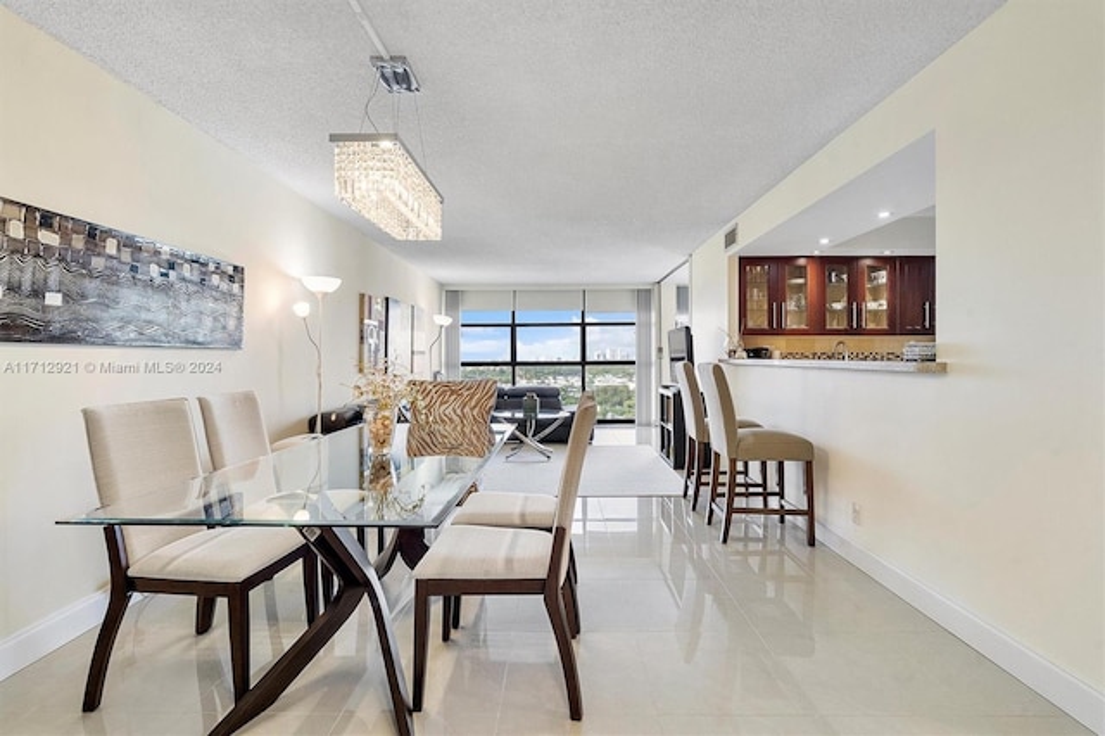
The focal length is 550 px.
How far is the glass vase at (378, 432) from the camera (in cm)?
249.2
